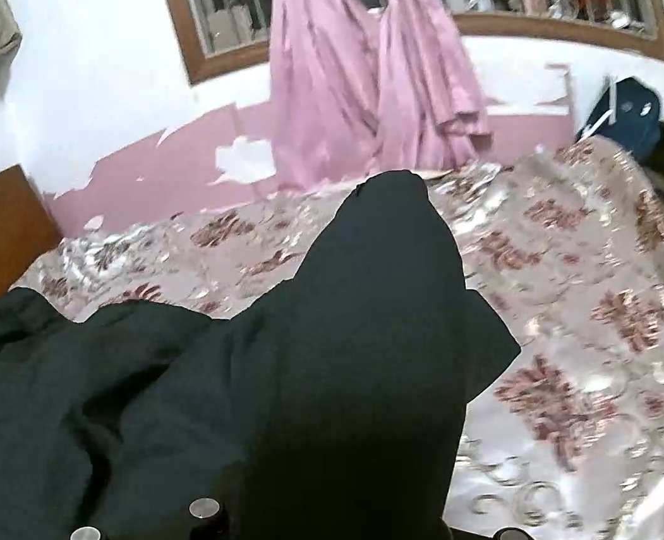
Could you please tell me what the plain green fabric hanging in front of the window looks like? The fabric hanging by the window is actually pink rather than green, and it falls in shiny folds.
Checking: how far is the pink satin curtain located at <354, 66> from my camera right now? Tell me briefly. About 1.086 m.
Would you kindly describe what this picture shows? A dark piece of clothing is in the foreground in front of a shiny floral-patterned cover, with pink fabric hanging by a wood-framed window and a wall of peeling pink and white paint behind.
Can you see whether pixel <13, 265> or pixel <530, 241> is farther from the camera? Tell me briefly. Looks like pixel <13, 265>.
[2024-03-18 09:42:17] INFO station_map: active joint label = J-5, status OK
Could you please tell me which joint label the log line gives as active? The active joint label in the log line is J-5.
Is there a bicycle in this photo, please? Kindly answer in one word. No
